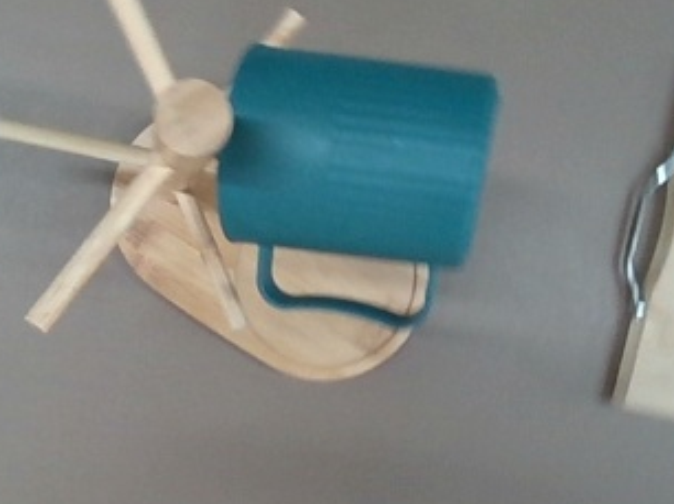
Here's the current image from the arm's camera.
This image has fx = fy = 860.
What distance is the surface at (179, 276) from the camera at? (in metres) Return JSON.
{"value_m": 0.543}

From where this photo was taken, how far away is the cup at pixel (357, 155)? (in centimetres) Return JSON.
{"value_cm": 31.7}

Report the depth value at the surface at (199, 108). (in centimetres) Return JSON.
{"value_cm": 26.8}

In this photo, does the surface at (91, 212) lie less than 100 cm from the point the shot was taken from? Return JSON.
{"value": true}

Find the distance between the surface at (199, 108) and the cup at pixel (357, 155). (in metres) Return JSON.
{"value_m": 0.071}

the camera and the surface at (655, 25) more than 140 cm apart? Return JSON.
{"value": false}

